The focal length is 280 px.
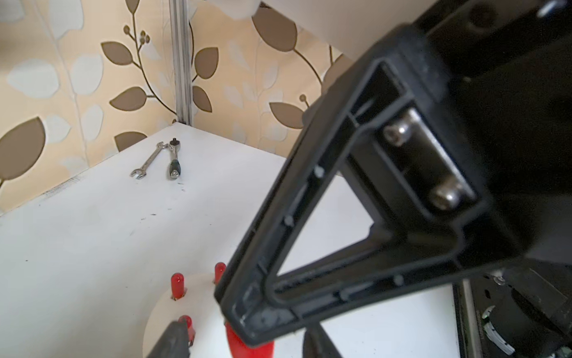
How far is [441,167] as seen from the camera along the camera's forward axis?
0.091 metres

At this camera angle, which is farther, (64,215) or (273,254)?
(64,215)

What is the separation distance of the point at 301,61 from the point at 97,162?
1.714ft

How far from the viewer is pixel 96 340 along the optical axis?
0.296 m

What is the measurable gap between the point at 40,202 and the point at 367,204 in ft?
1.915

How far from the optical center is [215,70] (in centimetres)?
73.9

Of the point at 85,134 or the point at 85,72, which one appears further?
the point at 85,134

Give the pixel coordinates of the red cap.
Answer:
[249, 353]

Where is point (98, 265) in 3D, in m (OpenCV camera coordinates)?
(-0.278, 0.120, 0.369)

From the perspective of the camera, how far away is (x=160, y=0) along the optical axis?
0.635m

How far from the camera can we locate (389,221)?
0.103m

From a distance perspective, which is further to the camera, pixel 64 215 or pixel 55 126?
pixel 55 126

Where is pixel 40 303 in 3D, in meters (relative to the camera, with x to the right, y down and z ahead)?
(-0.317, 0.151, 0.311)

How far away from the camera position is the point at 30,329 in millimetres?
287

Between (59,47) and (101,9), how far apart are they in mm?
117

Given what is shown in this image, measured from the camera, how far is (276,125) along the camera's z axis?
747mm

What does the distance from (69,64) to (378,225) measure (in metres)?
0.617

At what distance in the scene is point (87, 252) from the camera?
38.1 cm
